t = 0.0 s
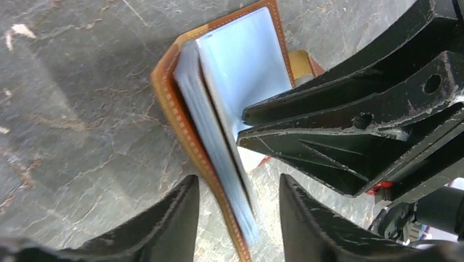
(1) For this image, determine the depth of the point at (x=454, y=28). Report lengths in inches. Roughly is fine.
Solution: I'd estimate 5 inches.
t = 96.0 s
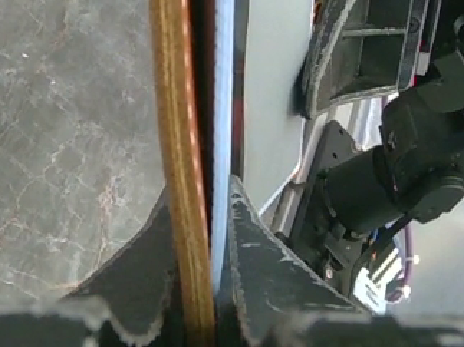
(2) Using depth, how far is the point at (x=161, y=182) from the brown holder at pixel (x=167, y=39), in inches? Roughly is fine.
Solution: 14 inches
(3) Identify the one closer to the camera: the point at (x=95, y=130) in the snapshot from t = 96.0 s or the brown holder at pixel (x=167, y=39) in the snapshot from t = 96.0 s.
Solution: The brown holder at pixel (x=167, y=39) in the snapshot from t = 96.0 s is closer.
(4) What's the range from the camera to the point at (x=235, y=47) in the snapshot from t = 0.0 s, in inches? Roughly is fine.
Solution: 8 inches, roughly.
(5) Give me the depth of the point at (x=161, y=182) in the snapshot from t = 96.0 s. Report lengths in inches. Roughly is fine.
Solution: Estimated at 17 inches.
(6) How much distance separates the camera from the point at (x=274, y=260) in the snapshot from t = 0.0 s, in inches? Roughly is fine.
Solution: The depth is 10 inches.
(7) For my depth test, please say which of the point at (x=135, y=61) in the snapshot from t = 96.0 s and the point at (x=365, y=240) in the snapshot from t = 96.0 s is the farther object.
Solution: The point at (x=365, y=240) in the snapshot from t = 96.0 s is the more distant one.
